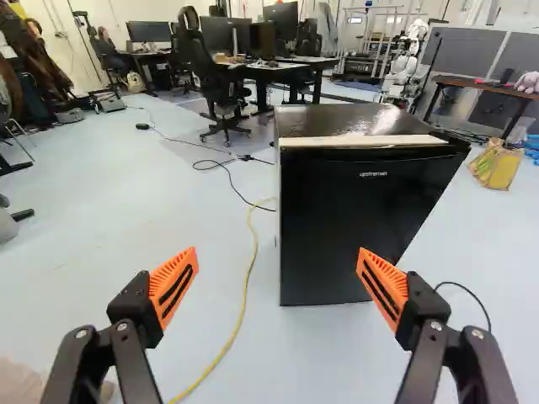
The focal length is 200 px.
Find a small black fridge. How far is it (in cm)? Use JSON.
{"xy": [365, 170], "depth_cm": 49.9}
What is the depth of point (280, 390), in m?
0.73
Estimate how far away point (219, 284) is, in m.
1.05
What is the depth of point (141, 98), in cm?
439.5
